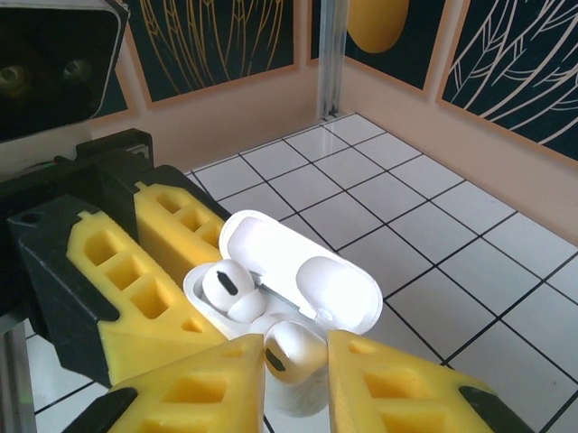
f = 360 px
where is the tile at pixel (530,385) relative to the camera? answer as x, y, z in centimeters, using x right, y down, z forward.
[26.1, 17.9, 38.1]

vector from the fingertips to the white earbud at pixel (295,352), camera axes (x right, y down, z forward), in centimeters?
[0.0, 0.3, 0.6]

